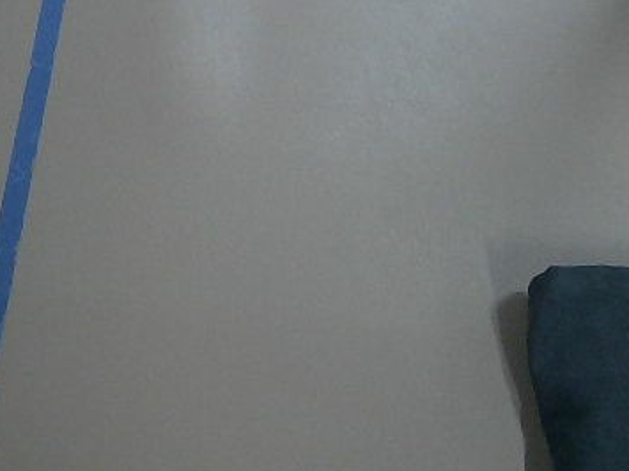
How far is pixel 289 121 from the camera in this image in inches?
15.90

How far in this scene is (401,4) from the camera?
45.2cm

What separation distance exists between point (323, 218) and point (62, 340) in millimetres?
133

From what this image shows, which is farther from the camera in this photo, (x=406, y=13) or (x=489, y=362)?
(x=406, y=13)

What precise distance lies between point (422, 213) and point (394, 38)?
3.95 inches

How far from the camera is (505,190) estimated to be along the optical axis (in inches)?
17.05

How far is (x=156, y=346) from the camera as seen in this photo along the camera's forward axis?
34.4cm

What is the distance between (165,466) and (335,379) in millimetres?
84

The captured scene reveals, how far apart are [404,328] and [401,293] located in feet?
0.056

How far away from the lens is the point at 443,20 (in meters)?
0.459

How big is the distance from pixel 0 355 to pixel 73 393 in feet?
0.107

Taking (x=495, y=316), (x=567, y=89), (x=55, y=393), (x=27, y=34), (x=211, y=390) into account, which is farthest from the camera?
(x=567, y=89)

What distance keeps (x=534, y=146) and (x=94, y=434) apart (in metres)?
0.272

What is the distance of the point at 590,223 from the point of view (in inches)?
17.50

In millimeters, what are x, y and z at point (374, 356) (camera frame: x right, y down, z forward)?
(27, 55, 376)

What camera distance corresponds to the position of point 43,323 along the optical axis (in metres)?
0.332

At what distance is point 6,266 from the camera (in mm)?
335

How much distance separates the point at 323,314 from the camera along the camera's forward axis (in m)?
0.375

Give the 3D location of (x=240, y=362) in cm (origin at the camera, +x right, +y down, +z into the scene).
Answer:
(-3.2, 5.5, 35.4)

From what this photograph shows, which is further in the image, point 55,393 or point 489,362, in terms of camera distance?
point 489,362

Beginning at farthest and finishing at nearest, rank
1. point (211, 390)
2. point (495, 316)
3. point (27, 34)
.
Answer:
point (495, 316)
point (27, 34)
point (211, 390)

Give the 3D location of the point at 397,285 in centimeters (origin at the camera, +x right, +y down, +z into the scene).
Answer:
(3.9, 2.4, 39.3)

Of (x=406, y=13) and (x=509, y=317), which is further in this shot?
(x=406, y=13)
